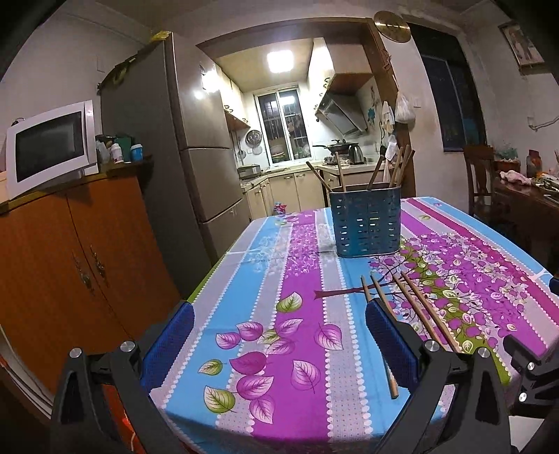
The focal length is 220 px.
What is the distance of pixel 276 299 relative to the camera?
36.5 cm

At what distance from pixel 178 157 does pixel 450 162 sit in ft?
6.548

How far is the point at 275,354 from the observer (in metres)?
0.251

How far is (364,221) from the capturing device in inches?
15.96

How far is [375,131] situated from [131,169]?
2.132 meters

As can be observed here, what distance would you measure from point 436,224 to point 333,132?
323.8 cm

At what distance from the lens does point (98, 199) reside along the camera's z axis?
58.1 cm

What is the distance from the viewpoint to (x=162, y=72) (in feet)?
2.287

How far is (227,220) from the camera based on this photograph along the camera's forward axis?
45.03 inches

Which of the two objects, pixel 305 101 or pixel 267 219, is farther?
pixel 305 101

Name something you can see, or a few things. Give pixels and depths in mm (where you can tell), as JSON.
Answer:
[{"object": "microwave", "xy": [49, 147]}, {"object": "orange cabinet", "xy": [70, 251]}, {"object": "table", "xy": [266, 279], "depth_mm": 435}, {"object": "fridge", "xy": [196, 168], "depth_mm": 893}]

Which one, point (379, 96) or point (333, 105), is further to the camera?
point (333, 105)

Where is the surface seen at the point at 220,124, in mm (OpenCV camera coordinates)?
(-362, -704, 1164)

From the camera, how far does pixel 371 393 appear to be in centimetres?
16.6

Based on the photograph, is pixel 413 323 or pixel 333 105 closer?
pixel 413 323

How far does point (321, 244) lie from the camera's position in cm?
53.5

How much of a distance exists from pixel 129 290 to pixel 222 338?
2.121 feet

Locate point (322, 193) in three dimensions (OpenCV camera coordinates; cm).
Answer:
(66.8, -67.0, 319.1)
